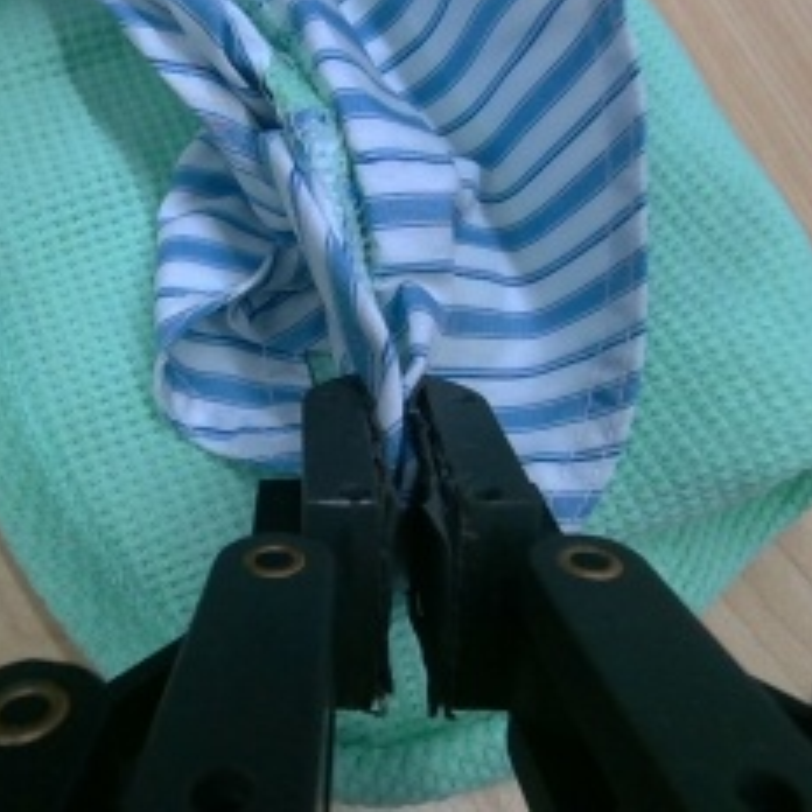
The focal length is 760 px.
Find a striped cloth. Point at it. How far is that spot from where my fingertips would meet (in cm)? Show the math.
Where the fingertips would meet: at (384, 435), depth ≈ 11.2 cm
Striped cloth: at (400, 239), depth ≈ 9.6 cm
Forward = object depth - fingertip depth = 9.6 - 11.2 = -1.6 cm
Right of the fingertips ≈ 0.1 cm
Down from the fingertips ≈ -2.6 cm
Distance = sqrt(forward^2 + right^2 + down^2) = sqrt((-1.6)^2 + 0.1^2 + (-2.6)^2) = 3.1 cm
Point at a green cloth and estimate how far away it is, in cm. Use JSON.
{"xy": [29, 131], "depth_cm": 12.6}
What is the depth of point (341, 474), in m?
0.08
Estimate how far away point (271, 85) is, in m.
0.10
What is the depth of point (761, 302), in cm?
13.1
